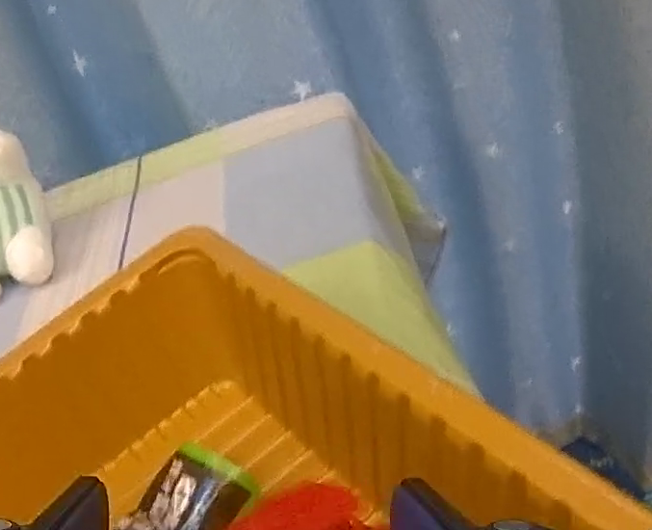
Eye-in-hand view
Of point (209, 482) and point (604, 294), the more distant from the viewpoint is point (604, 294).
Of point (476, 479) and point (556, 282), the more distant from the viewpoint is point (556, 282).
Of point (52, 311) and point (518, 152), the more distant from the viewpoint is point (518, 152).
